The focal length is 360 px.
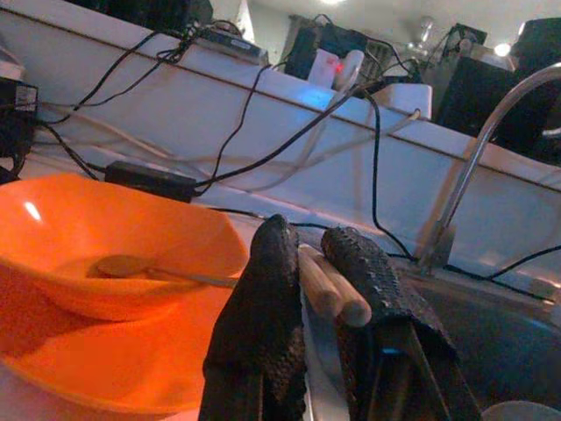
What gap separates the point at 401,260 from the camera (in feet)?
1.949

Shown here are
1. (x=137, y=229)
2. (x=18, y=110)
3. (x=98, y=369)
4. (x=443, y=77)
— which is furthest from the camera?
(x=443, y=77)

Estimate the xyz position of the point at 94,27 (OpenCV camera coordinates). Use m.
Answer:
(-0.276, -0.270, 0.516)

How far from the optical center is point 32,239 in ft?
0.835

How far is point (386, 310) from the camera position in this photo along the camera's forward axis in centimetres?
6.0

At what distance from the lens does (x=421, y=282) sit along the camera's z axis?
549 millimetres

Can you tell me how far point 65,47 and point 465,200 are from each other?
683 mm

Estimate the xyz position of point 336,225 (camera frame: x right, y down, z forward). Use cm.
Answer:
(9.0, 2.3, 60.5)

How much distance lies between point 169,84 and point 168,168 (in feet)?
0.428

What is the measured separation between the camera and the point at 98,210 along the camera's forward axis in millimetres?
316

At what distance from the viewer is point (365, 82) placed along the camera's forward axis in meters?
0.561

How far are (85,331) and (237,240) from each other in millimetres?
125

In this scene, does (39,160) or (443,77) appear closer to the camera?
(39,160)

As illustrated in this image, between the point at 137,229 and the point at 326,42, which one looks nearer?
the point at 137,229

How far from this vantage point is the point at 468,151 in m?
0.566

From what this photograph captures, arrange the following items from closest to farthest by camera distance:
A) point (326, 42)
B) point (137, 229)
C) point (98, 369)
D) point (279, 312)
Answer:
point (279, 312), point (98, 369), point (137, 229), point (326, 42)

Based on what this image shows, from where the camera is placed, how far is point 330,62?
0.586m

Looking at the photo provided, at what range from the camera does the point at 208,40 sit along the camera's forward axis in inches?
19.44

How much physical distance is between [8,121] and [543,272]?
893 mm

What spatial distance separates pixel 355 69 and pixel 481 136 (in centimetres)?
21.7

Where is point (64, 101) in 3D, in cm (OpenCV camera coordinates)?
(-34.0, -17.3, 55.1)

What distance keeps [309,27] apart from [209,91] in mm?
204

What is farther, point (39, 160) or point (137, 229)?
point (39, 160)
